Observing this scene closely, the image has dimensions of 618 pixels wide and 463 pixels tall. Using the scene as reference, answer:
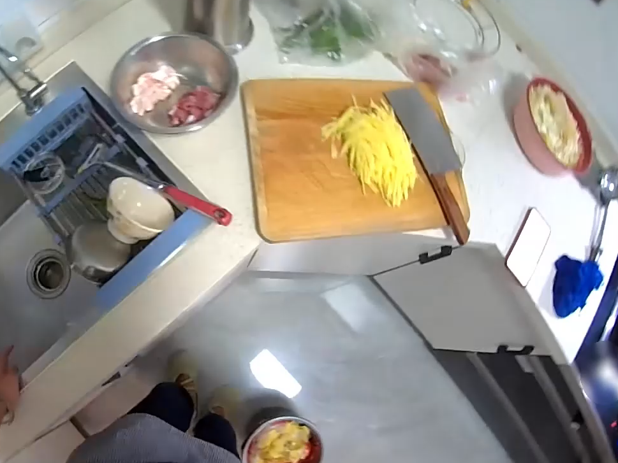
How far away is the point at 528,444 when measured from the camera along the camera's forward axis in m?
1.147

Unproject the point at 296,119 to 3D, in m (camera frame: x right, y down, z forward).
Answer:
(-0.017, -0.191, 0.656)

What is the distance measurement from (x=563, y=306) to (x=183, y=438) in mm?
841

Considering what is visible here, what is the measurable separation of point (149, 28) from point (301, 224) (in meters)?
0.504

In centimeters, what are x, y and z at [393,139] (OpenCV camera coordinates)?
(15.0, -15.7, 65.9)

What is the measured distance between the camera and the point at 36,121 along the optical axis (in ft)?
1.887

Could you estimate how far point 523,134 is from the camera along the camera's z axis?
80.1 centimetres

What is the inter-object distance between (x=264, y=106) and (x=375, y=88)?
8.80 inches

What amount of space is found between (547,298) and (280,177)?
2.081 ft

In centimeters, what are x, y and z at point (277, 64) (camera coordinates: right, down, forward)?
(-4.8, -31.8, 70.2)

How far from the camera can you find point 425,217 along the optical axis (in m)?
0.662

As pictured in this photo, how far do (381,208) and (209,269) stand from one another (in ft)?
0.972

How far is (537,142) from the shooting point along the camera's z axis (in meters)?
0.816

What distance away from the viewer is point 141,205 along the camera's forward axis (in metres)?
0.624

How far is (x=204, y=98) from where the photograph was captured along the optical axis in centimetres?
62.0

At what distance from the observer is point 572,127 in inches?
28.74

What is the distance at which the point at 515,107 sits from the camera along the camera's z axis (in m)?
0.833
